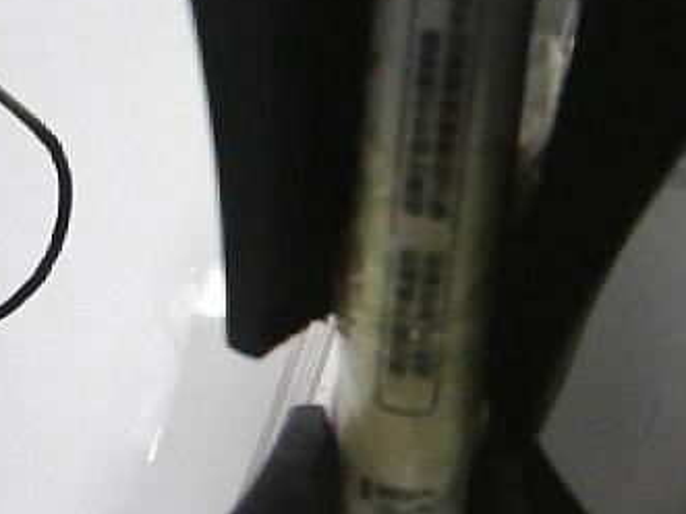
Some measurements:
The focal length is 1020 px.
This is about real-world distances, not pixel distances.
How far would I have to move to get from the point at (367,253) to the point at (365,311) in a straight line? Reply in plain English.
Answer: Straight-line distance, the point at (367,253) to the point at (365,311): 0.2 inches.
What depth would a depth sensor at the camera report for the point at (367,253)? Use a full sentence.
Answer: Looking through the camera, the point at (367,253) is about 3.5 inches away.
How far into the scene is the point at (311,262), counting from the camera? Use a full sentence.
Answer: The point at (311,262) appears at a camera distance of 3.7 inches.
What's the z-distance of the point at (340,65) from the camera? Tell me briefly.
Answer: The camera depth at the point at (340,65) is 3.2 inches.
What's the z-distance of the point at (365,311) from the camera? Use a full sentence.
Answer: The camera sees the point at (365,311) at a depth of 3.6 inches.
